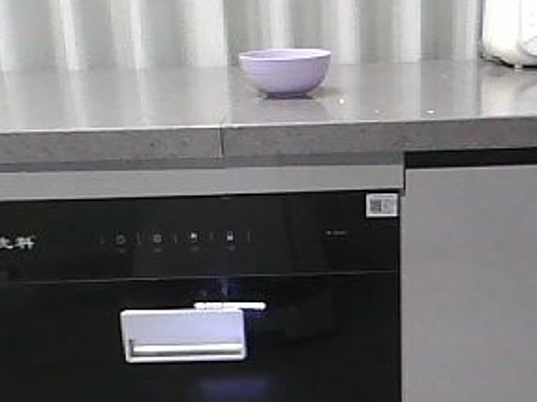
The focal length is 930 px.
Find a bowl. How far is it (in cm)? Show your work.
Location: (280, 72)
Opposite edges: (245, 73), (325, 73)
Span in the image = 325 − 245 = 80 px
Real span ≈ 11.3 cm
Distance from the camera = focal length × real span / span in the image = 930 × 11.3 / 80 = 131.4 cm
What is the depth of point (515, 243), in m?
1.197
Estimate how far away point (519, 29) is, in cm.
150.0
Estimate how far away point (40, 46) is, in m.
1.747
